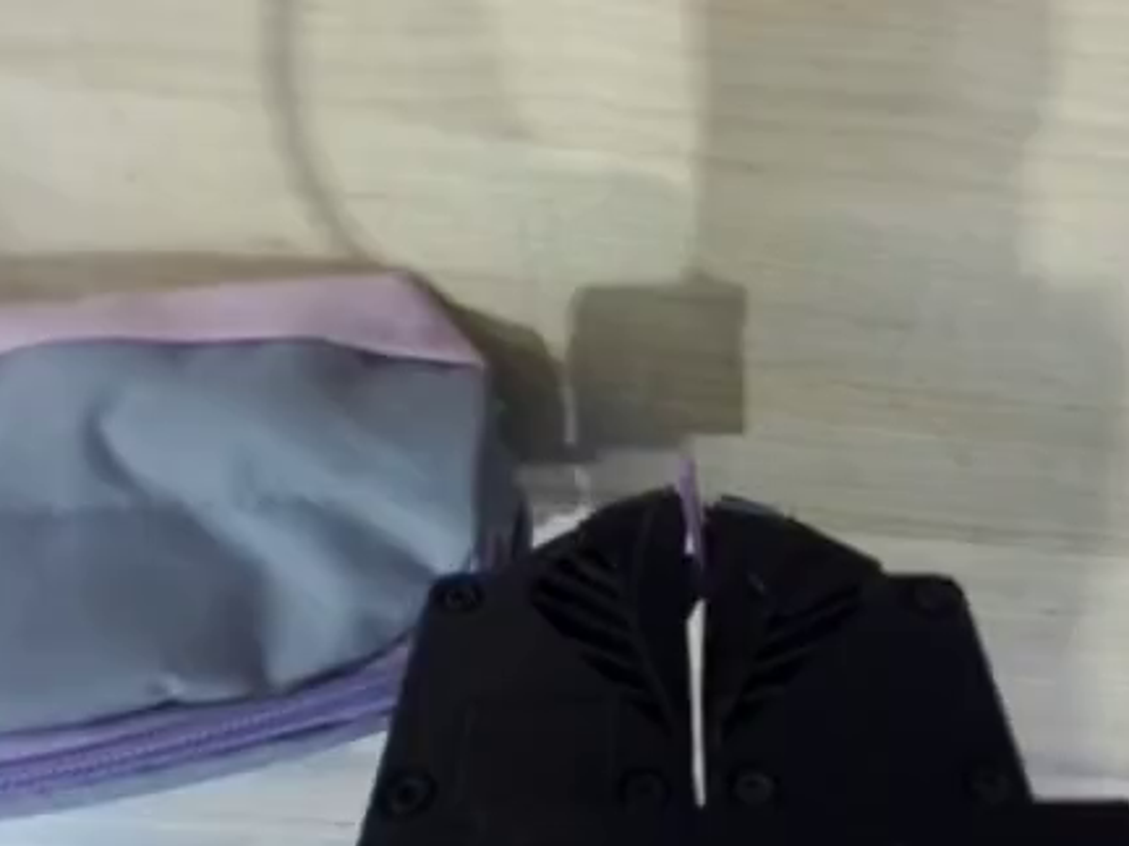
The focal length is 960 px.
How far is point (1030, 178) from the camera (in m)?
0.20
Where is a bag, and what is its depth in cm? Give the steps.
Position in the image: (176, 481)
Opposite edges: (151, 295), (193, 776)
Span in pixels = sqrt((193 - 151)^2 + (776 - 295)^2) = 483 px
Physical span ≈ 9.6 cm
Depth = focal length * physical span / span in pixels = 960 * 9.6 / 483 = 19.1 cm
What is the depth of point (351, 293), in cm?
20.5
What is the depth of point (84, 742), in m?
0.17
